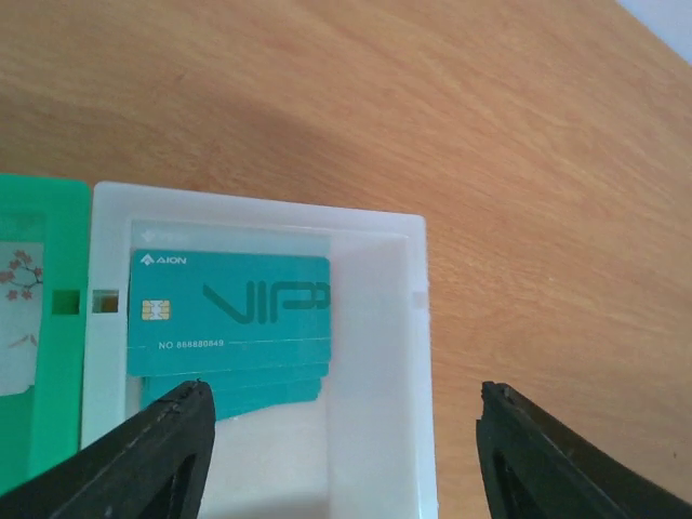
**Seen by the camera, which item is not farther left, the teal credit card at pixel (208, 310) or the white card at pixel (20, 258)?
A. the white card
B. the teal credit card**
B.

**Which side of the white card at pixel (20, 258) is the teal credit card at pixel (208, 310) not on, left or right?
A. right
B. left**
B.

